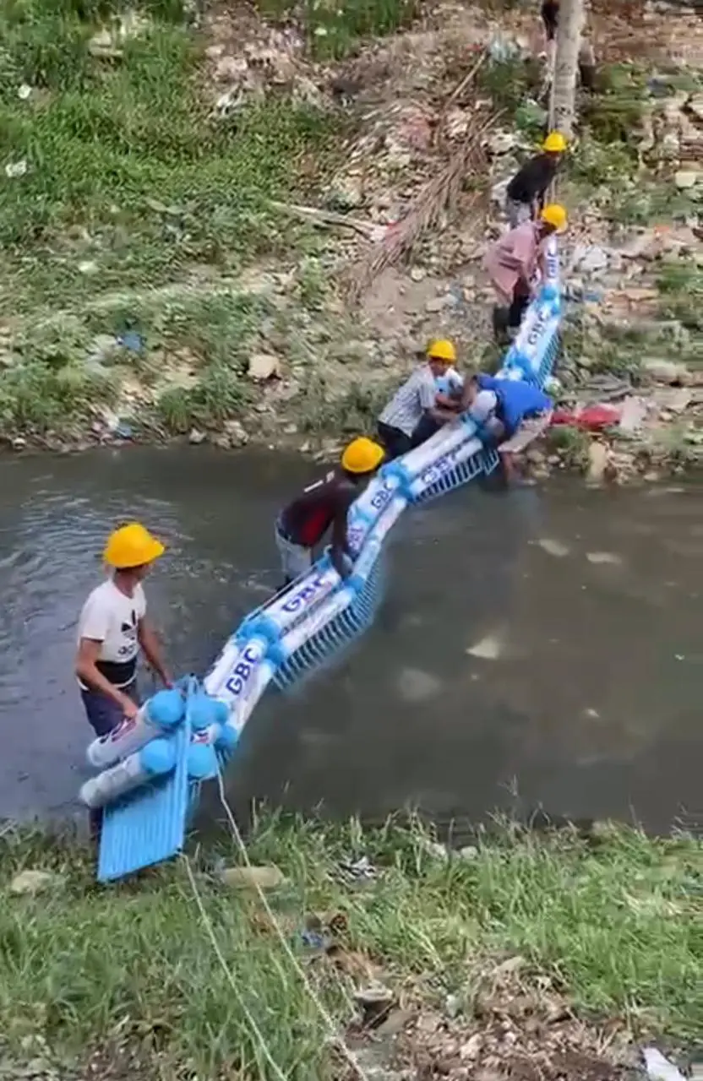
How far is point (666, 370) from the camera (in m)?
9.62
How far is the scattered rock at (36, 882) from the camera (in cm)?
506.2
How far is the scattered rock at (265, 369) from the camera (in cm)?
945.3
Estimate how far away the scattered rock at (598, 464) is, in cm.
876.6
